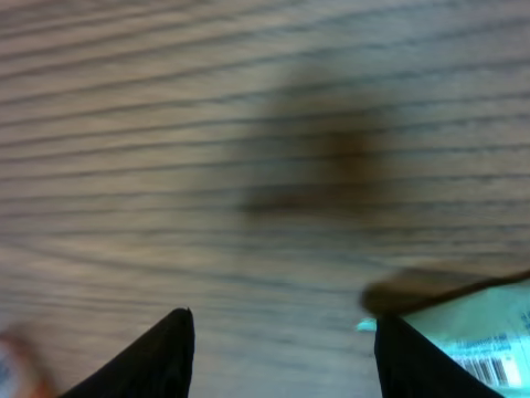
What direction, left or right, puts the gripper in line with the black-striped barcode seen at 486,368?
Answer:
Right.
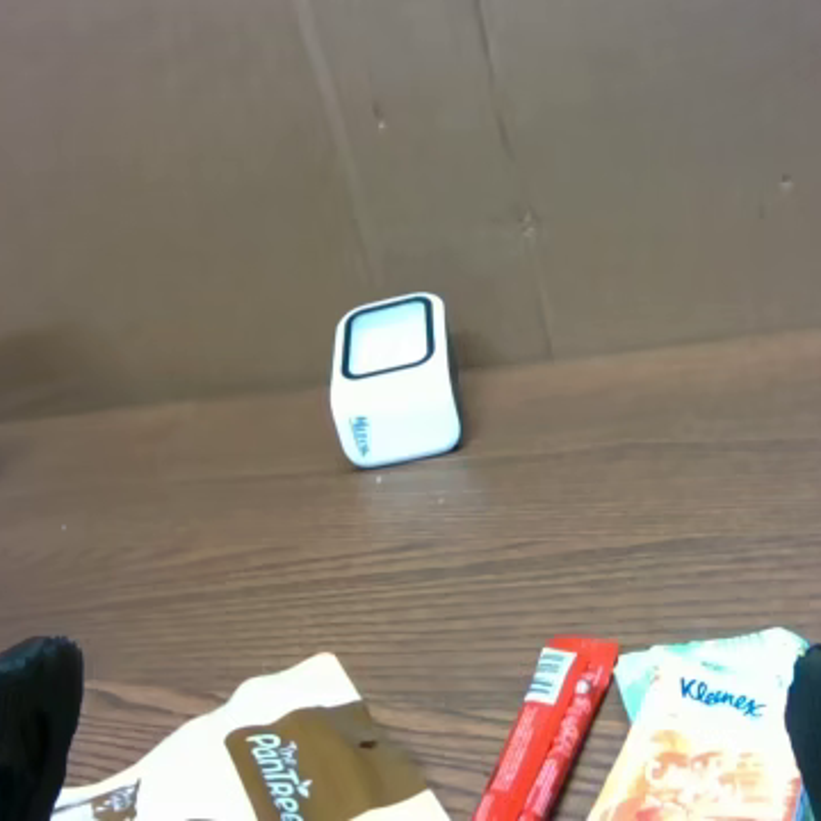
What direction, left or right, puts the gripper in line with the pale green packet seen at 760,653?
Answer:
Right.
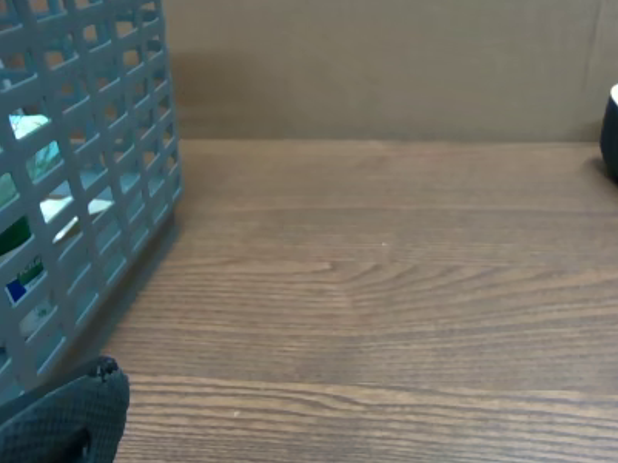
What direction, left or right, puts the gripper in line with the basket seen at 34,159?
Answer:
Left.
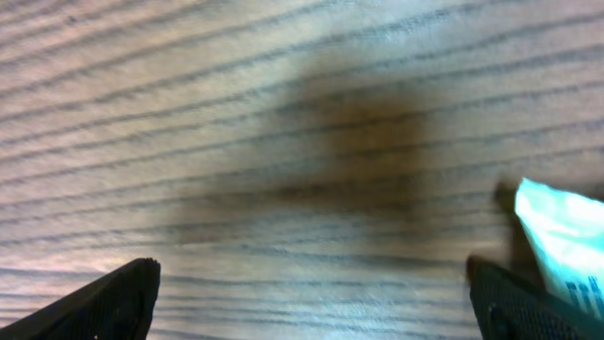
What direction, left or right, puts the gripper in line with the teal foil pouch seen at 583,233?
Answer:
Right.
